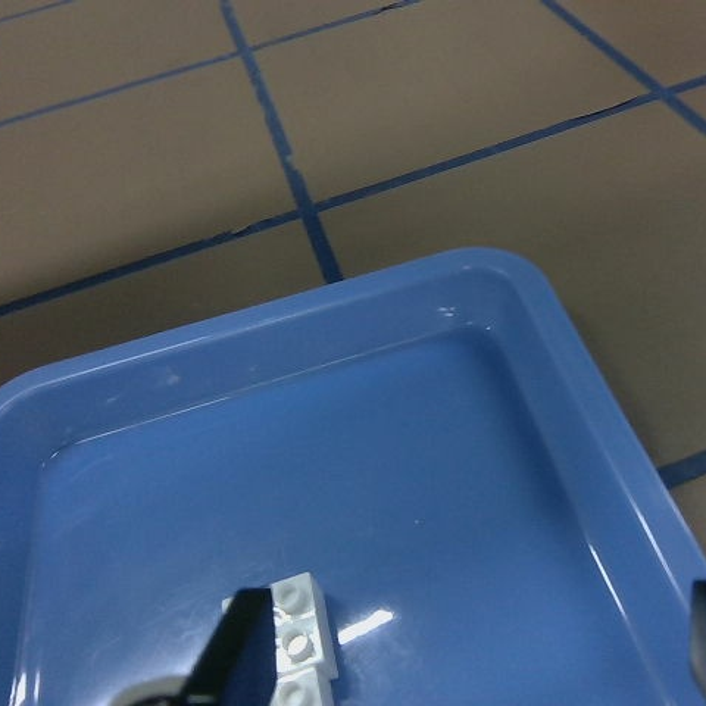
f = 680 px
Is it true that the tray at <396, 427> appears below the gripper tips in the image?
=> no
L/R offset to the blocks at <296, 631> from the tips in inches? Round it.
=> left by 2 inches
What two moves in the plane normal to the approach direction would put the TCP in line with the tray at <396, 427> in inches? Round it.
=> left by 1 inch, then up by 0 inches
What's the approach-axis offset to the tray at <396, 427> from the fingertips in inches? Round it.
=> approx. 6 inches
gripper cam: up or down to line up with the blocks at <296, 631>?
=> down
